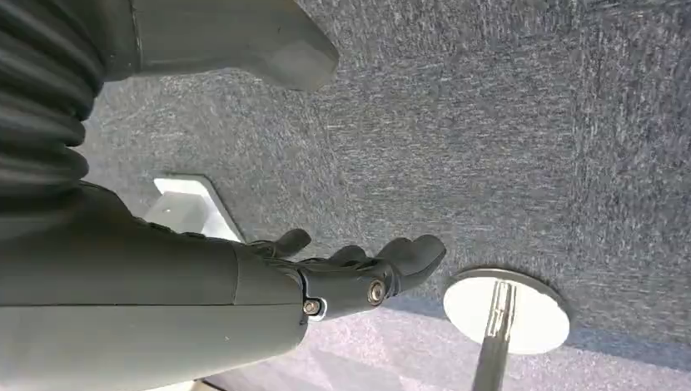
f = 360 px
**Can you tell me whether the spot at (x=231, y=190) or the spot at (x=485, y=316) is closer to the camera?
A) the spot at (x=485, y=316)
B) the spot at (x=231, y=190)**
A

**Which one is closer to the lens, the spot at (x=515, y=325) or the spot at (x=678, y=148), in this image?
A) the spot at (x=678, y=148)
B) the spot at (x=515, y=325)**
A

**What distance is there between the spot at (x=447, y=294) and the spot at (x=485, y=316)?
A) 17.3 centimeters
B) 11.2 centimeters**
B

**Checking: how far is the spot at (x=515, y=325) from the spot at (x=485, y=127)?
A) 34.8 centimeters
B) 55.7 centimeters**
B

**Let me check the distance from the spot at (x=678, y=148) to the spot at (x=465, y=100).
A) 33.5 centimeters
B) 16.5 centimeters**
A

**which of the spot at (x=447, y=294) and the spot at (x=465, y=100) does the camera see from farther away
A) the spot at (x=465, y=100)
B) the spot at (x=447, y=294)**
B

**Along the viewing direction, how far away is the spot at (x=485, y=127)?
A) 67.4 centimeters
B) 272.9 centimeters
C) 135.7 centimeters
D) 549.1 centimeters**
A

